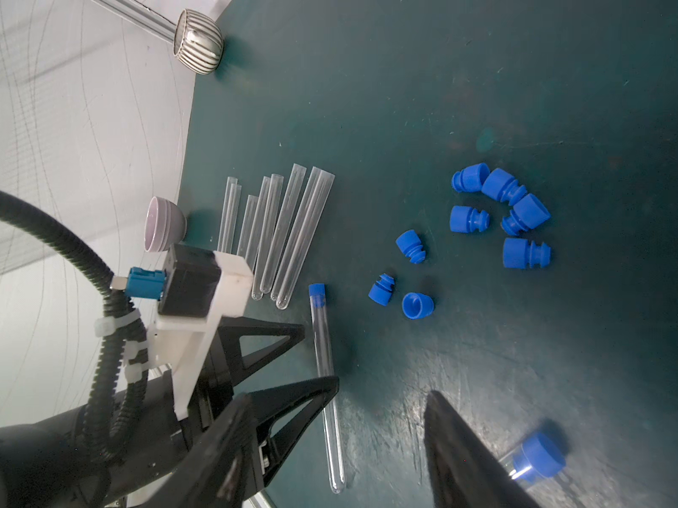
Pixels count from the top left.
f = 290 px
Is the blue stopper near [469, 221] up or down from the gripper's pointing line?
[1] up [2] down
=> 1
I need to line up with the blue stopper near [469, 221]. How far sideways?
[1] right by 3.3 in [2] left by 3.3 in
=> 1
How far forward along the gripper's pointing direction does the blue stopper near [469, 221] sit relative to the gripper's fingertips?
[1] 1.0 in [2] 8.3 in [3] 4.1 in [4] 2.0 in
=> 3
